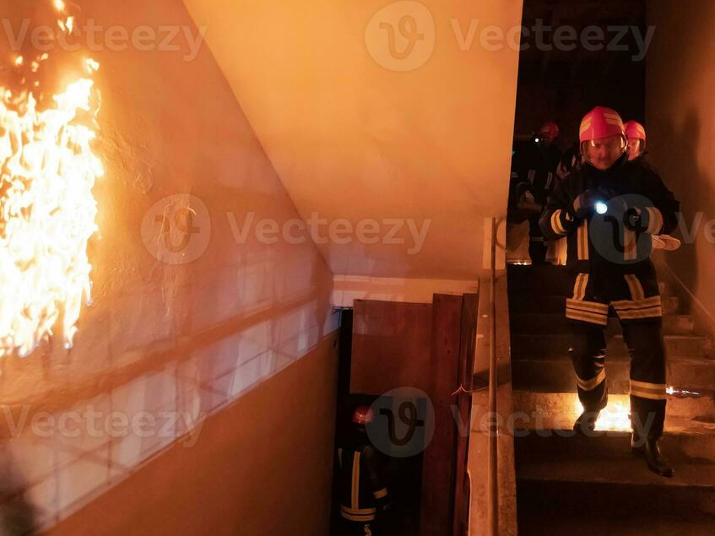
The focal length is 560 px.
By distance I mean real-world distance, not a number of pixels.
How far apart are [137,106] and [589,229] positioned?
6.64ft

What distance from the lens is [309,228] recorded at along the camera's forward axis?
4.40 metres

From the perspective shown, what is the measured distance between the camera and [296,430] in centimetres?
440

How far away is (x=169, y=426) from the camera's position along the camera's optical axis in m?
2.82

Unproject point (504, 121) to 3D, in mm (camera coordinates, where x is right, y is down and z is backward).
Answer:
(894, -885, -3221)

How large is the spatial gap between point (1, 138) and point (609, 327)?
10.1ft

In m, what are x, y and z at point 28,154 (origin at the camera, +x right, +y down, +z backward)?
(-1.05, -0.38, -2.05)

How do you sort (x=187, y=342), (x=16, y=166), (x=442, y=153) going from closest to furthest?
1. (x=16, y=166)
2. (x=187, y=342)
3. (x=442, y=153)

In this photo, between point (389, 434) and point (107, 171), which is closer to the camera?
point (107, 171)

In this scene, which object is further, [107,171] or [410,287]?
[410,287]

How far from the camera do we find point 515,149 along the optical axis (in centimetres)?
463

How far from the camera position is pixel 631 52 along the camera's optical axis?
526 cm

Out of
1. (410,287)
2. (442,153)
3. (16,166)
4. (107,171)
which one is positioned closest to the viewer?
(16,166)

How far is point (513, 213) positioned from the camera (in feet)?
14.6

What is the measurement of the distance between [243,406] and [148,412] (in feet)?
3.12

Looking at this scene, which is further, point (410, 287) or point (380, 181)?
point (410, 287)

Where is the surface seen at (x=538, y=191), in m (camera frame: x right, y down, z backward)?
(1.51, -0.64, -4.41)

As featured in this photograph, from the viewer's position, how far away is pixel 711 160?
127 inches

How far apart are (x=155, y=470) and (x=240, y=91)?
6.76 feet

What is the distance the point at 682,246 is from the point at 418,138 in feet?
6.50

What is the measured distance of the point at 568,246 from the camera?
257cm

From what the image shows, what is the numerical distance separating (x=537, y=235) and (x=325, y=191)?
1659 millimetres

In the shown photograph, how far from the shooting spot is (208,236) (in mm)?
3102
